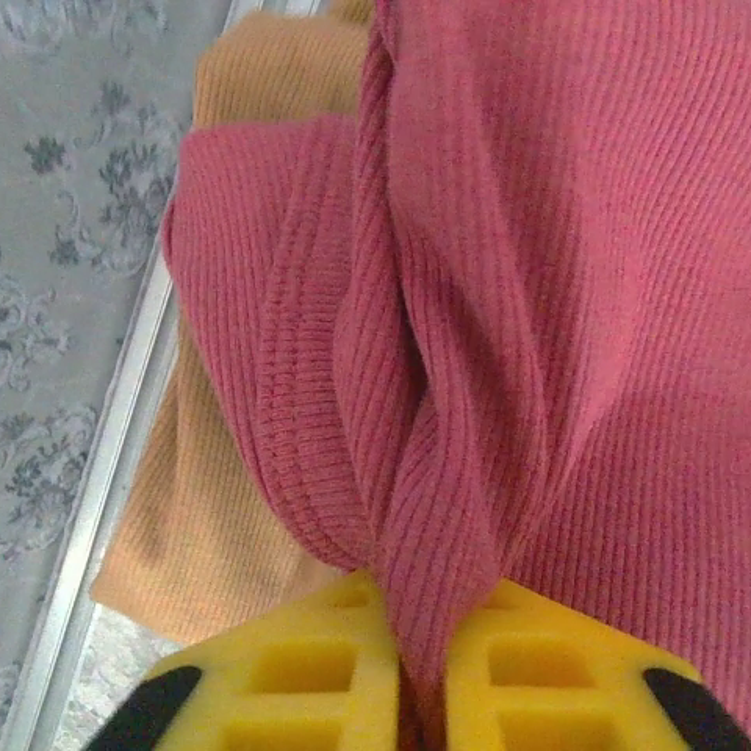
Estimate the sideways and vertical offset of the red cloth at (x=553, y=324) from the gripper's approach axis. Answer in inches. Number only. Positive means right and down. (0.7, -1.7)
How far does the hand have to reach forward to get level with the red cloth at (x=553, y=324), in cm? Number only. 0.8
